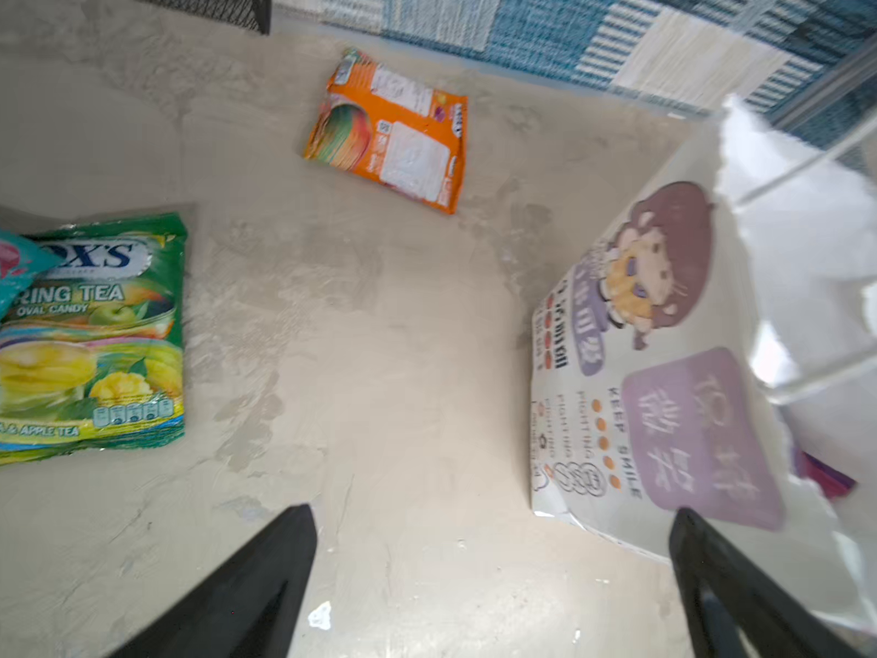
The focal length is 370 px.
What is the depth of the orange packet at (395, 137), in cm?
38.4
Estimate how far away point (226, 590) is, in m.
0.065
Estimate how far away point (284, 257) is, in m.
0.335
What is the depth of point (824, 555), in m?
0.135
